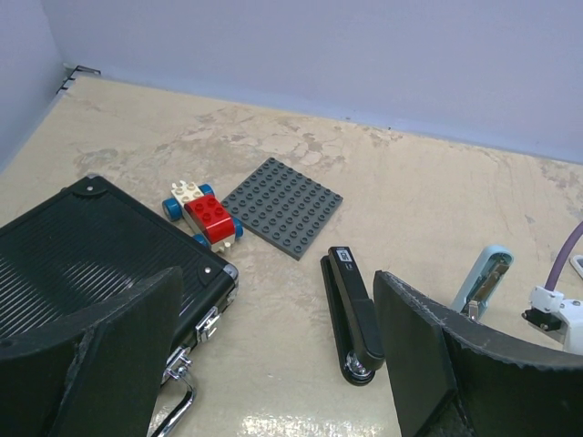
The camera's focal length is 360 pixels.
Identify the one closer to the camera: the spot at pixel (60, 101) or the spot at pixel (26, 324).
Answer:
the spot at pixel (26, 324)
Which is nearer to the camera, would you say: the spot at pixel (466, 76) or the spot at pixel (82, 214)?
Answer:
the spot at pixel (82, 214)
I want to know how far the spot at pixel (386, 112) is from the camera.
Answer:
669 mm
